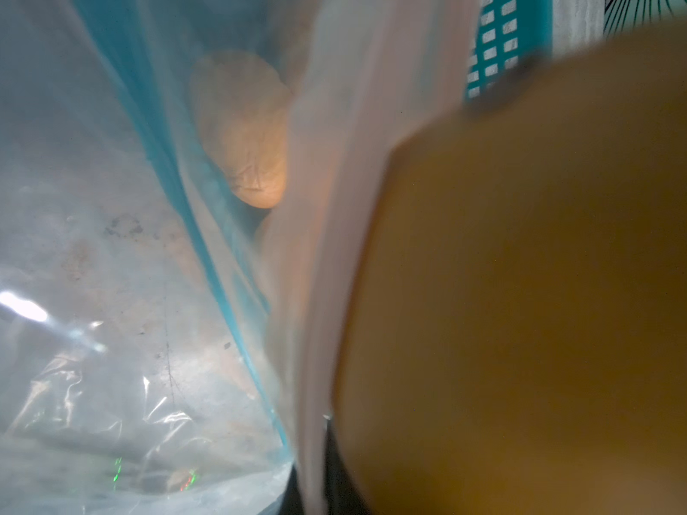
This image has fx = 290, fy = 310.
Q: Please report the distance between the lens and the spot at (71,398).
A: Around 19 cm
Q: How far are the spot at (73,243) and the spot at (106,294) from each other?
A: Around 4 cm
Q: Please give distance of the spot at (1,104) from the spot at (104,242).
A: Around 8 cm
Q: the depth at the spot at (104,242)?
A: Around 18 cm
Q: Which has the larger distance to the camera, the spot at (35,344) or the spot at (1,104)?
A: The spot at (35,344)
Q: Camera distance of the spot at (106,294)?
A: Around 19 cm
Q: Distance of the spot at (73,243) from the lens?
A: Around 17 cm
